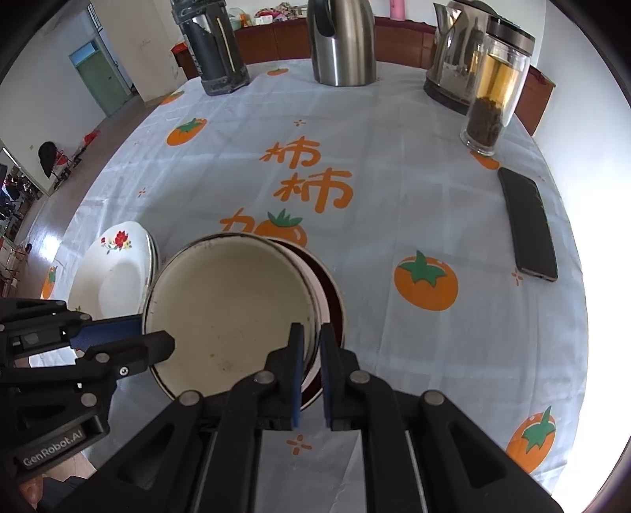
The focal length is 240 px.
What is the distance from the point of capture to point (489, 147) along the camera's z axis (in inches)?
9.83

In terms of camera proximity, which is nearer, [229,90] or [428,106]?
[428,106]

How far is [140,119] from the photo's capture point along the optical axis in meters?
2.456

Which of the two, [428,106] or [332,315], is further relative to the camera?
[428,106]

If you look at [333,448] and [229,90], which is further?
[229,90]

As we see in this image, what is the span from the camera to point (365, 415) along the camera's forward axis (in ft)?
0.217

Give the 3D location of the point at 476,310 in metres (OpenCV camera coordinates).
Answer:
(0.156, 0.038, 0.183)

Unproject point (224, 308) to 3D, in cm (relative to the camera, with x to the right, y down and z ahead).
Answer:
(-5.8, 2.6, 15.8)

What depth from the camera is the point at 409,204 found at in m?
0.236

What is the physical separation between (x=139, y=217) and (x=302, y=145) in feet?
0.857

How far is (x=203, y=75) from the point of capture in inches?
15.07

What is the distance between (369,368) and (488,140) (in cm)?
34.8

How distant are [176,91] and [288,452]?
2.973ft

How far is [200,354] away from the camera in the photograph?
145mm

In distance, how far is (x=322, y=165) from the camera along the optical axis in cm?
27.3

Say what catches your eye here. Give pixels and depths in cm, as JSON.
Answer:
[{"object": "enamel bowl", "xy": [228, 307], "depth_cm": 15.8}, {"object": "red bowl", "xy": [331, 300], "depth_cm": 14.1}, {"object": "table", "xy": [191, 177], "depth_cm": 30.3}]

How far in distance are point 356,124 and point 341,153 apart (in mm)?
74

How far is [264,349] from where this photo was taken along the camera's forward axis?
0.148 m
